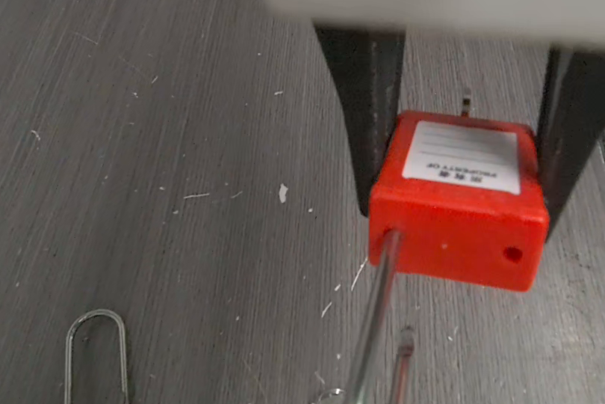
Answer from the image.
What's the actual width across the red block-shaped padlock at [458, 191]?
3.7 centimeters

